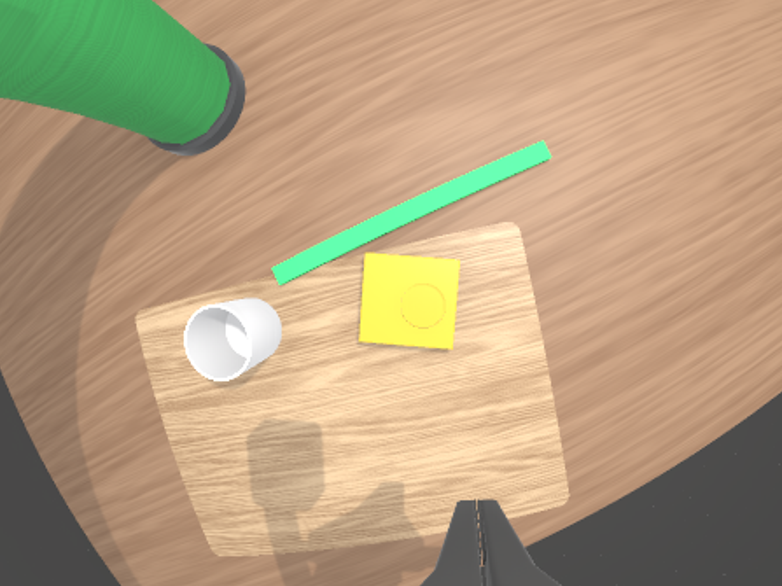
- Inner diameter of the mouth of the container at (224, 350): 0.045 m
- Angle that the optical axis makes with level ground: 83 deg
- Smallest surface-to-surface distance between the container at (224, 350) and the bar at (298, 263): 0.018 m
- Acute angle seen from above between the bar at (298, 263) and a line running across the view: 25 deg
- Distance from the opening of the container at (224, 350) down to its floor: 0.061 m
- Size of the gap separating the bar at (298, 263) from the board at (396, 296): 0.007 m
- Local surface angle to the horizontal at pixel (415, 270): 0 deg
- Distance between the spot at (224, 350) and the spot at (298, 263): 0.086 m
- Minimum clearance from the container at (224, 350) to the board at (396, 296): 0.061 m
